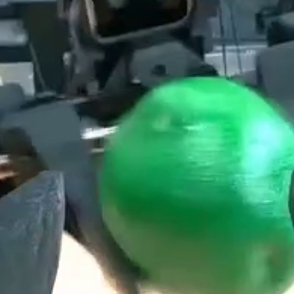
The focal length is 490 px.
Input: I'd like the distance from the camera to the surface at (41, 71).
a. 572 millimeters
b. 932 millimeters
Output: b. 932 millimeters
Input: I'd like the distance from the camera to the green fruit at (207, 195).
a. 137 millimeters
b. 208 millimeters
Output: a. 137 millimeters
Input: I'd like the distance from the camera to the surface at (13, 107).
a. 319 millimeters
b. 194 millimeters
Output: b. 194 millimeters
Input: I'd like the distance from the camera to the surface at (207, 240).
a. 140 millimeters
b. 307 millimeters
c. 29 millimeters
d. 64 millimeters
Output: a. 140 millimeters
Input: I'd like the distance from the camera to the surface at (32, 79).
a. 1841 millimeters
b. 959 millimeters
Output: b. 959 millimeters
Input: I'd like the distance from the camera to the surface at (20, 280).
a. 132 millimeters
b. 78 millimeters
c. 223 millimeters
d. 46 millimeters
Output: b. 78 millimeters
